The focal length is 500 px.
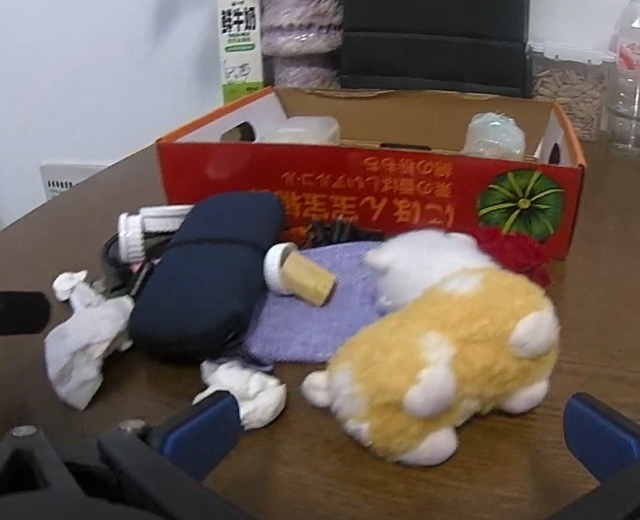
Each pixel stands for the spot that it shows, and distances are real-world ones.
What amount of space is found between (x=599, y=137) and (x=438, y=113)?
0.25 metres

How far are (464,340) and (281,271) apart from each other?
0.429 ft

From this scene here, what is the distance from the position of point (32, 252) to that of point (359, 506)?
378 mm

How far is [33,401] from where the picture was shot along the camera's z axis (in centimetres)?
24.3

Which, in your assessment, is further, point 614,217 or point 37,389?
point 614,217

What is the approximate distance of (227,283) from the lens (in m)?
0.27

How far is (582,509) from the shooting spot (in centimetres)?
5.7

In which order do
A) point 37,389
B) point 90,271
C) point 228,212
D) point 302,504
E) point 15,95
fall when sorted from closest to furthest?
point 302,504 < point 37,389 < point 228,212 < point 90,271 < point 15,95

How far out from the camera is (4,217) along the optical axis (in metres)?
1.53

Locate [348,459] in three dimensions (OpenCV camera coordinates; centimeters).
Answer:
(1.0, 8.5, 20.1)

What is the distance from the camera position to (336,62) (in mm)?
727

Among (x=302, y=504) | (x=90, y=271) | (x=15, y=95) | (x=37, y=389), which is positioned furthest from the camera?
(x=15, y=95)

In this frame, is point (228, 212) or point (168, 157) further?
point (168, 157)

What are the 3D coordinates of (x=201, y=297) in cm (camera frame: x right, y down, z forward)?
(-6.3, 1.9, 25.9)

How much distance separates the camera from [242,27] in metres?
0.74

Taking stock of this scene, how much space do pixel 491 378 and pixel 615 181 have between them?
0.39 meters

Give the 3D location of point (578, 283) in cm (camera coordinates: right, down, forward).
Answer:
(17.0, 1.5, 29.9)

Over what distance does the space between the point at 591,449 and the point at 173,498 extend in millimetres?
97

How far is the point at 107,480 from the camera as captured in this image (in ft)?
0.26

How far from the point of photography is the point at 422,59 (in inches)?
24.81

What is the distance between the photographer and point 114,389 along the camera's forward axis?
0.815 feet

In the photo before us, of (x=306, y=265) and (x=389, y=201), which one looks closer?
(x=306, y=265)

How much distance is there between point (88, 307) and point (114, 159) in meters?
0.97
